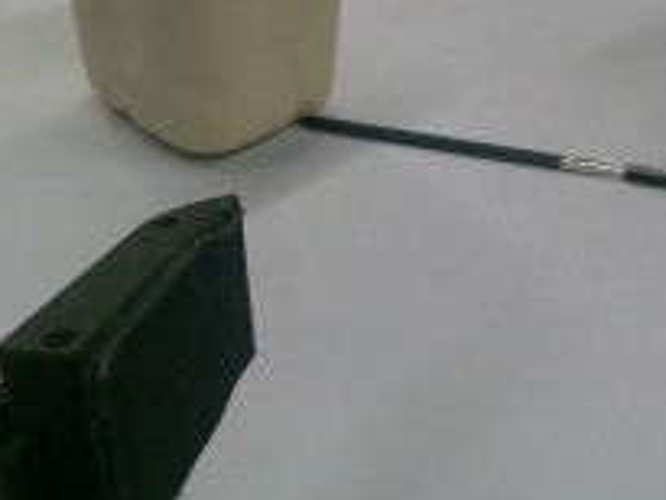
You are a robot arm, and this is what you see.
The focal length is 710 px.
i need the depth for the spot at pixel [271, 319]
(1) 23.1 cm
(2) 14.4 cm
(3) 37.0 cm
(1) 23.1 cm

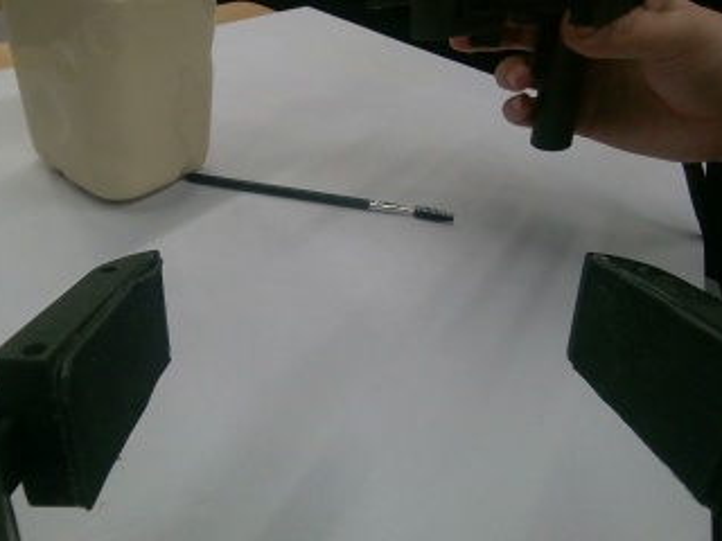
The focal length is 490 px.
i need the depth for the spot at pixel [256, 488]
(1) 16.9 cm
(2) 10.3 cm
(1) 16.9 cm

